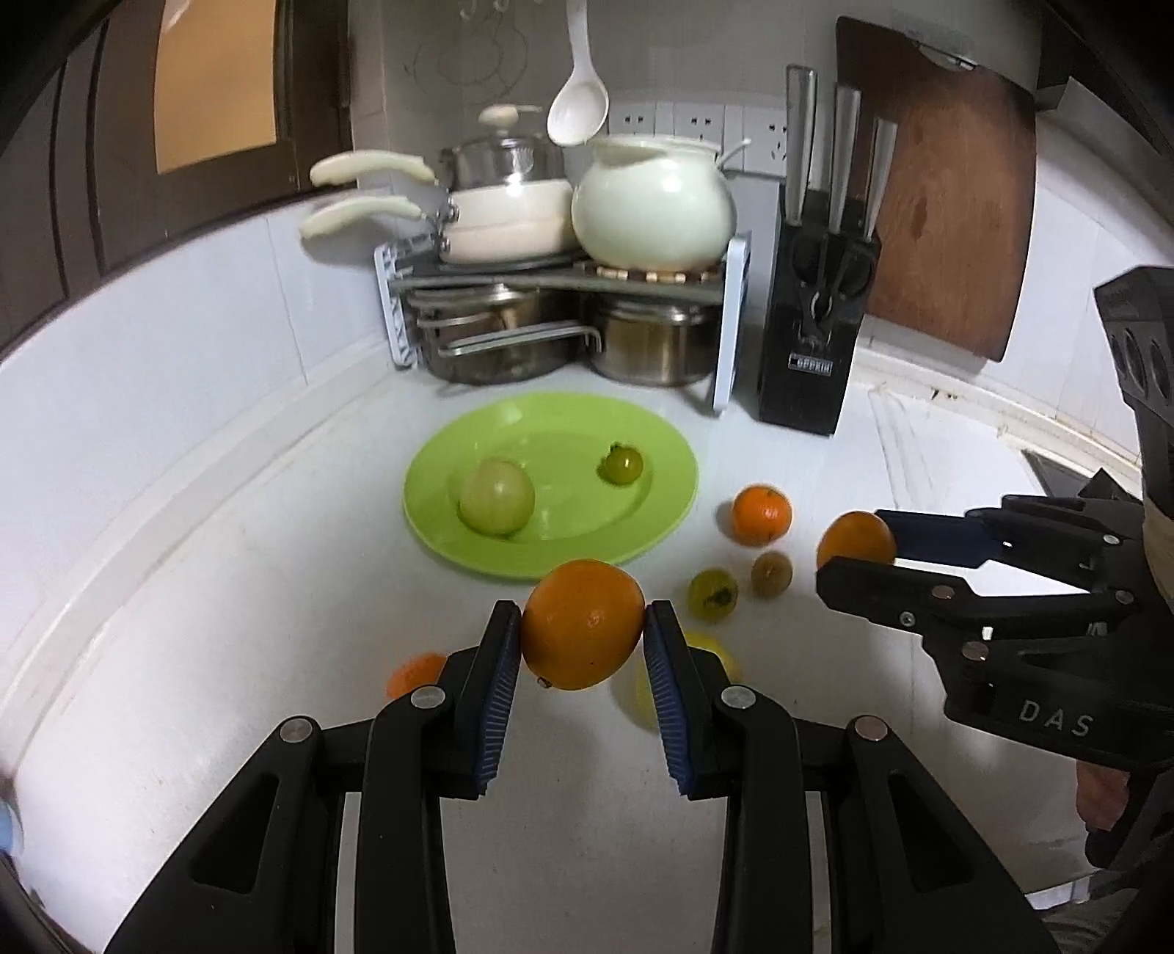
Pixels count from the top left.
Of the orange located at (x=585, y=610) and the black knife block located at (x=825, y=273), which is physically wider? black knife block
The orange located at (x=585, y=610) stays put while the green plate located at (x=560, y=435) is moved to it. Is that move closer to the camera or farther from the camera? closer
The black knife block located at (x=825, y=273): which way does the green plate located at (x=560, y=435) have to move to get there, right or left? right
